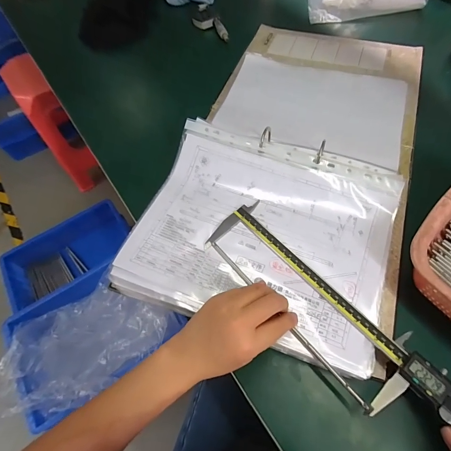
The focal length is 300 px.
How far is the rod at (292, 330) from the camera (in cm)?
32.4
